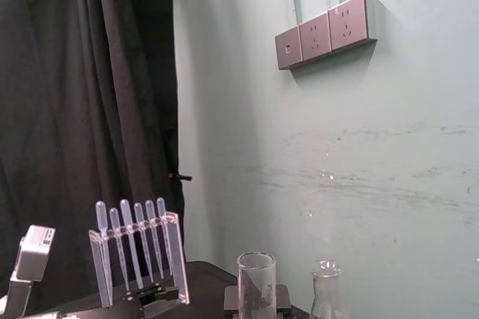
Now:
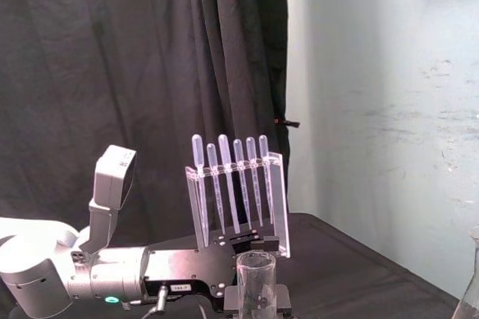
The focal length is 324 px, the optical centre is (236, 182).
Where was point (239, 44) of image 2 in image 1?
[134, 111]
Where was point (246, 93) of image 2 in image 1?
[142, 154]
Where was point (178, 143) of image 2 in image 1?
[71, 200]
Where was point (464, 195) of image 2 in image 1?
[322, 235]
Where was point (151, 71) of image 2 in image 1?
[41, 129]
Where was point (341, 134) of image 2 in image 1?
[228, 187]
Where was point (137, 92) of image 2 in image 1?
[24, 149]
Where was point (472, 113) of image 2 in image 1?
[320, 173]
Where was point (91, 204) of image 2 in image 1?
[12, 279]
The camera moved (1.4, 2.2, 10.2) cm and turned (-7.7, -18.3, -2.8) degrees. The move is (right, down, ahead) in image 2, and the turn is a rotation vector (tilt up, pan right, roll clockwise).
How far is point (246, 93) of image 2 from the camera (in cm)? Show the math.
In image 1: (142, 154)
Lens distortion: small
With the camera's turn undone = (142, 154) rotated by (7.7, 18.3, 2.8) degrees = (250, 109)
Disparity in y = 109 - 93 = 16 px
Pixels from centre = 109 - 182 = -73 px
Depth = (focal length * move down - pixels from centre * move ahead) / disparity = (324 * 2.2 - (-73) * 10.2) / 16 = (712.8 - (-744.6)) / 16 = 1457.4 / 16 = 91.1 cm
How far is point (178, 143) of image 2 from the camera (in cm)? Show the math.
In image 1: (71, 200)
Lens distortion: small
With the camera's turn undone = (71, 200) rotated by (7.7, 18.3, 2.8) degrees = (187, 151)
Disparity in x = 187 - 178 = 9 px, too small to triangulate
Depth: about 120.6 cm
